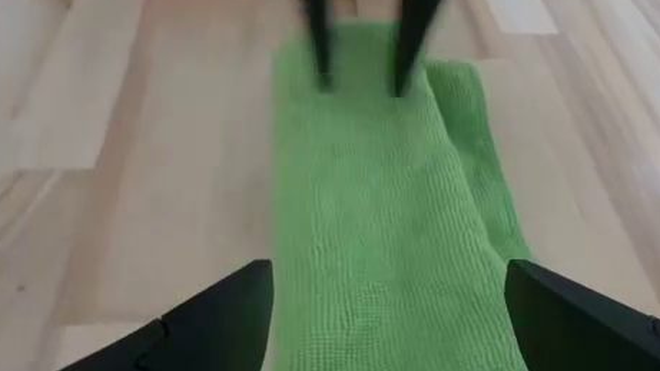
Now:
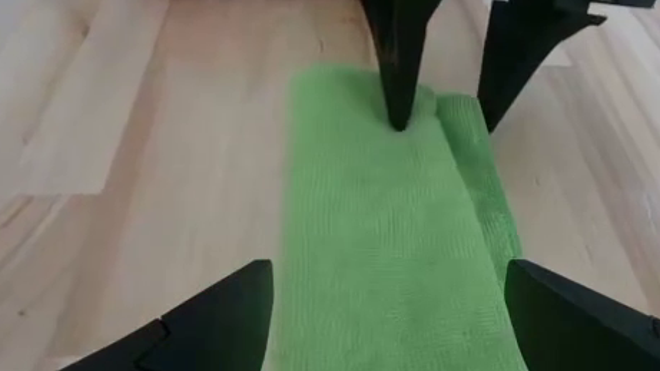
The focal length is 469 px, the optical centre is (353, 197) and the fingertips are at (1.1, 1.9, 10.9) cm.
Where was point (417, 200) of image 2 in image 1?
[407, 170]
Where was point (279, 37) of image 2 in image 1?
[267, 9]
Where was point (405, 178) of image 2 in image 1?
[397, 149]
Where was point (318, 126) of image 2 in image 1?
[310, 97]
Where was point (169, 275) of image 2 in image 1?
[166, 248]
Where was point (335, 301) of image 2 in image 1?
[328, 273]
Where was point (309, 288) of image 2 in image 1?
[306, 259]
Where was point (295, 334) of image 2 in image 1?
[294, 302]
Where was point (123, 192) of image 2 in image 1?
[116, 167]
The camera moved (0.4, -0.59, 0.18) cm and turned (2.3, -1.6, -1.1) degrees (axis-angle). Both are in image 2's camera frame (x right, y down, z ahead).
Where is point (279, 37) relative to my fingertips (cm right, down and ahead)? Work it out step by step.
Match in image 1: (267, 9)
Lens distortion: small
Without the rotation = (267, 9) rotated by (-2.3, 1.6, 1.1) degrees = (285, 30)
Shift in y = 30 − 37 = -7 px, too small to triangulate
Estimated depth ≈ 30.9 cm
Right of the camera = (x − centre x) × depth / focal length = (279 − 353) × 30.9 / 469 = -4.9 cm
Down from the camera = (y − centre y) × depth / focal length = (37 − 197) × 30.9 / 469 = -10.5 cm
From the fingertips = (right, down, depth) − fingertips = (-4.9, -10.5, 30.9) − (1.1, 1.9, 10.9) = (-6.0, -12.4, 20.0) cm
Would closing now pinch that exact spot? no
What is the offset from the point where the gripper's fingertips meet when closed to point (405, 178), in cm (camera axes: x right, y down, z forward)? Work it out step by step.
Match in image 1: (397, 149)
Lens distortion: small
Without the rotation = (397, 149) rotated by (-2.3, 1.6, 1.1) degrees = (411, 169)
Shift in y = 169 − 178 = -9 px, too small to triangulate
Estimated depth ≈ 23.1 cm
Right of the camera = (x − centre x) × depth / focal length = (405 − 353) × 23.1 / 469 = 2.6 cm
Down from the camera = (y − centre y) × depth / focal length = (178 − 197) × 23.1 / 469 = -0.9 cm
From the fingertips = (right, down, depth) − fingertips = (2.6, -0.9, 23.1) − (1.1, 1.9, 10.9) = (1.5, -2.8, 12.2) cm
Would closing now pinch that exact spot? no
